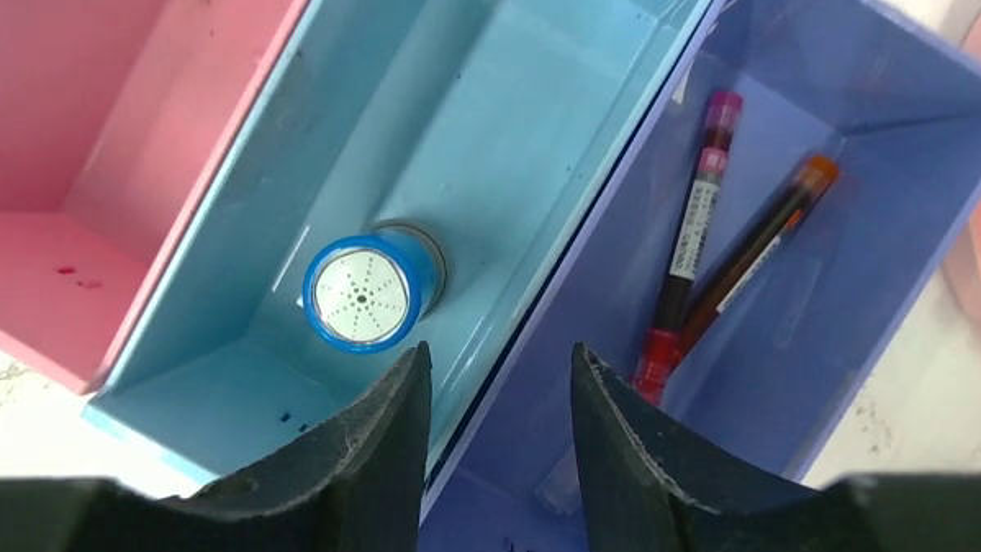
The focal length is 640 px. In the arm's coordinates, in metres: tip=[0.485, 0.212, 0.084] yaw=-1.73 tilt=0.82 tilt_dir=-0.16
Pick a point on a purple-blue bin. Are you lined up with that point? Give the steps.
Purple-blue bin: at (844, 79)
Where the gripper would land if it went straight down: (499, 365)
Offset right in the image ≈ 0.092 m
Offset up in the image ≈ 0.072 m
Image right, in the arm's axes = (cos(yaw), sin(yaw)) = (cos(-1.73), sin(-1.73)) = (-0.159, -0.987)
Image up, in the arm's axes = (-sin(yaw), cos(yaw)) = (0.987, -0.159)
Move = offset right × image right + offset up × image up = 0.092 × (-0.159, -0.987) + 0.072 × (0.987, -0.159) = (0.056, -0.102) m
New position = tip + move = (0.485, 0.212) + (0.056, -0.102) = (0.541, 0.110) m
Length of the move = √(0.056² + (-0.102)²) = 0.116 m
Lined up (within 0.02 m)? 0.116 ≥ 0.02, so no
